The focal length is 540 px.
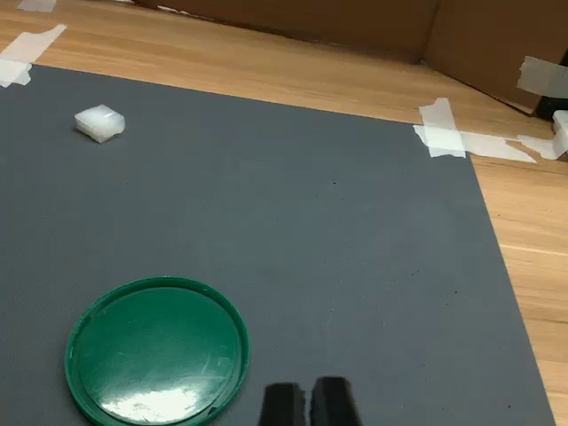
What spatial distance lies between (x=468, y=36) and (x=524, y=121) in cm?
9.5

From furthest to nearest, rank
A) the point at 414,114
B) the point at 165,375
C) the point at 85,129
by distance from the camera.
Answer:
the point at 414,114
the point at 85,129
the point at 165,375

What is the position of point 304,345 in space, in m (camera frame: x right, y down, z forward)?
(0.011, 0.068, 0.278)

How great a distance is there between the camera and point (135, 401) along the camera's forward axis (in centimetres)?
23.9

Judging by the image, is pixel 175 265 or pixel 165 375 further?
pixel 175 265

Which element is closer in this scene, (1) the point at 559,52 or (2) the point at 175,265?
(2) the point at 175,265

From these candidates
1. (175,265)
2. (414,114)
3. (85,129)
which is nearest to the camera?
(175,265)

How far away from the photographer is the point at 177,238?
32.2 centimetres

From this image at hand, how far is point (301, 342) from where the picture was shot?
0.28 metres

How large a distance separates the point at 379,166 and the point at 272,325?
0.17m

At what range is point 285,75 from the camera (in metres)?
0.50

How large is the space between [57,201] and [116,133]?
0.264ft

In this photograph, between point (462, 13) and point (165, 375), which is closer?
point (165, 375)

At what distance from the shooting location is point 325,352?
277mm

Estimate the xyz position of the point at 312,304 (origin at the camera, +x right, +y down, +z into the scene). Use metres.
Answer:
(0.016, 0.051, 0.299)

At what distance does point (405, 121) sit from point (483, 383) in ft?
0.82

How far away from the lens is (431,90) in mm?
515

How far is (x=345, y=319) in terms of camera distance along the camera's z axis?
29.5 cm

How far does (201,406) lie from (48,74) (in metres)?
0.32

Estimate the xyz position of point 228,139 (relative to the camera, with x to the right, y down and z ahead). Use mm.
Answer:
(-41, -55, 406)

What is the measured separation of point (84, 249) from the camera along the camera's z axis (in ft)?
1.00

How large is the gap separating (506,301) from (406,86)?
10.20 inches

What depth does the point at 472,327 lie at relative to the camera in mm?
304
